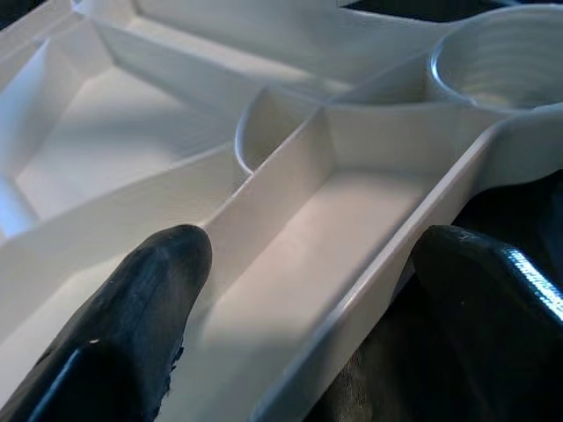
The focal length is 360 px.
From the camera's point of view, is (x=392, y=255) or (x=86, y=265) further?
(x=86, y=265)

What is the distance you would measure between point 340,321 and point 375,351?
0.098 ft

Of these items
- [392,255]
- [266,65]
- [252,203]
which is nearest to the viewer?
[392,255]

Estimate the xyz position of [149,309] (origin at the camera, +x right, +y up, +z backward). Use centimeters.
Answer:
(-2.5, -1.8, -6.5)

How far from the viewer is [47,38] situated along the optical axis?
0.235 meters

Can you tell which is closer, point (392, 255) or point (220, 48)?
point (392, 255)

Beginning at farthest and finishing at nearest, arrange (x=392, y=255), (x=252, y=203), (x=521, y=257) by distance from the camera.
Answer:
(x=252, y=203)
(x=392, y=255)
(x=521, y=257)

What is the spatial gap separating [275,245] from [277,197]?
1.8 centimetres

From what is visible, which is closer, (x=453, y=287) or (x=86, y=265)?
(x=453, y=287)

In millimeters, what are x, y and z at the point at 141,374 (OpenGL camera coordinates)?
(-25, -28, -62)

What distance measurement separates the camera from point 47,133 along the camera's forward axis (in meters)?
0.224

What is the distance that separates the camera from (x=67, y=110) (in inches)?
9.32

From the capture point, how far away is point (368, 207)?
12.8cm

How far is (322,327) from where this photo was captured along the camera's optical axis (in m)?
0.080

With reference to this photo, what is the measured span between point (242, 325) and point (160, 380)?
0.153 ft

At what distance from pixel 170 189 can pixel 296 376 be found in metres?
0.093

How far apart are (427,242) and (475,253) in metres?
0.016

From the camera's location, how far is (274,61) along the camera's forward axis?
0.203 metres

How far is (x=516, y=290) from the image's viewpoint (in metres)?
0.063

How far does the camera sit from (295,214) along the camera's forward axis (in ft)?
0.446

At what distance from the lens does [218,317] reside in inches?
4.71

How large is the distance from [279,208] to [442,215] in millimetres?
56

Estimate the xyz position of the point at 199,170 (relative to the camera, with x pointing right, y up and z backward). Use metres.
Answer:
(-0.034, 0.016, -0.141)
